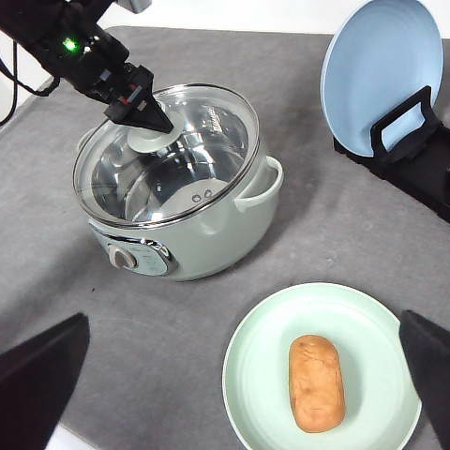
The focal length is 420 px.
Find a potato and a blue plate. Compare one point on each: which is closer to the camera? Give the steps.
Potato: at (314, 365), depth ~ 40.6 cm
Blue plate: at (384, 53), depth ~ 56.2 cm
Comparison: 40.6 < 56.2
Answer: potato
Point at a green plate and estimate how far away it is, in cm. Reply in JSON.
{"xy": [333, 311], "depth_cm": 48.3}
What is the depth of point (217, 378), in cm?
47.7
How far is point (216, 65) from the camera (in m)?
0.858
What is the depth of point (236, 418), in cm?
42.8
